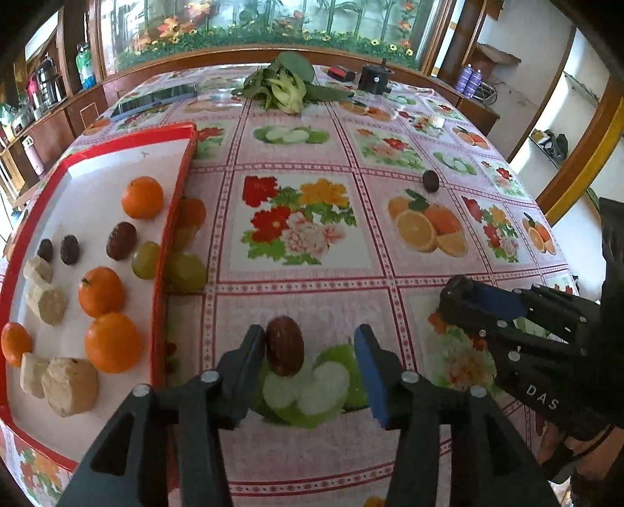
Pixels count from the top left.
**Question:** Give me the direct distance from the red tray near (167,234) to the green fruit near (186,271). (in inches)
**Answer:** 1.0 inches

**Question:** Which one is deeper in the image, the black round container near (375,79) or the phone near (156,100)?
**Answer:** The black round container

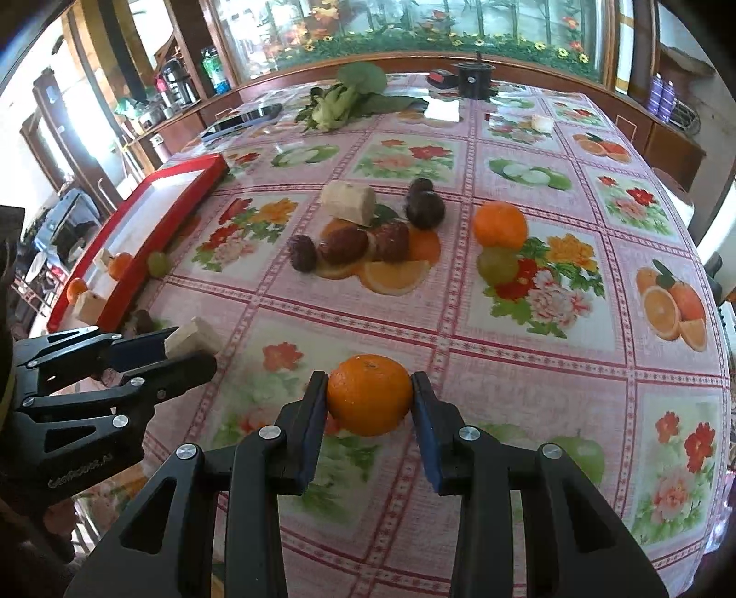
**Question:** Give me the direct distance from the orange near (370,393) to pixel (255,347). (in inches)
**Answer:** 3.6 inches

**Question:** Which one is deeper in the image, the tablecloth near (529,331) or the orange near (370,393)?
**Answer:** The tablecloth

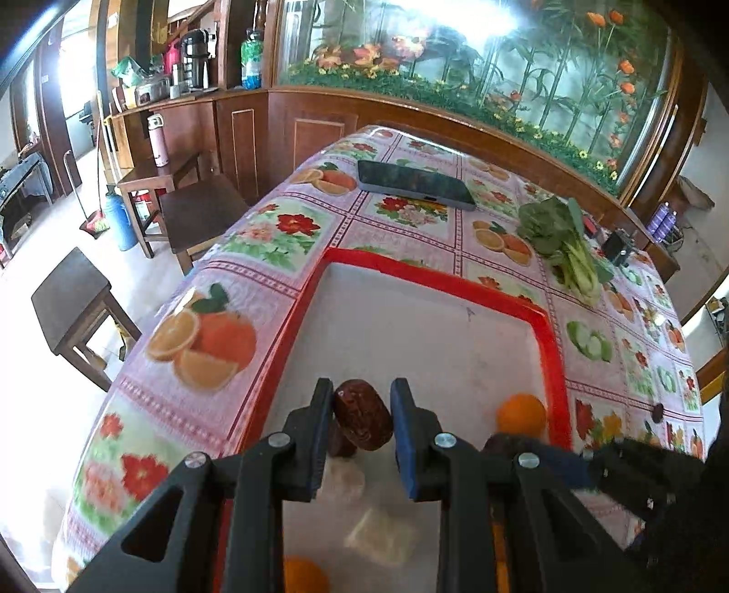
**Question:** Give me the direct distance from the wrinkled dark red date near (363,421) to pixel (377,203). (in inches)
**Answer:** 10.6 inches

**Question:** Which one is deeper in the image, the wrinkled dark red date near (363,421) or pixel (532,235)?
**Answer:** Pixel (532,235)

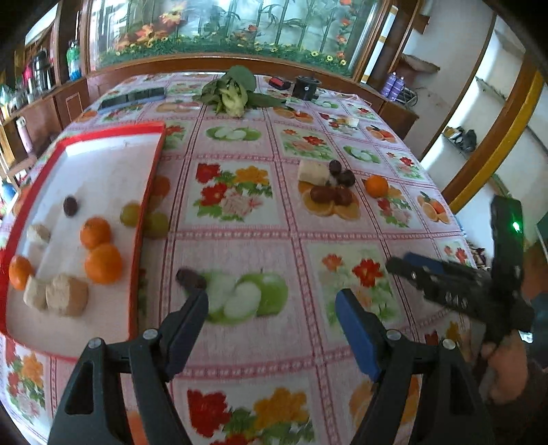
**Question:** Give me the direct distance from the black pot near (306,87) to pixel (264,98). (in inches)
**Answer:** 5.7 inches

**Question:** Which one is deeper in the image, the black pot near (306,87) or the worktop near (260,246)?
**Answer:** The black pot

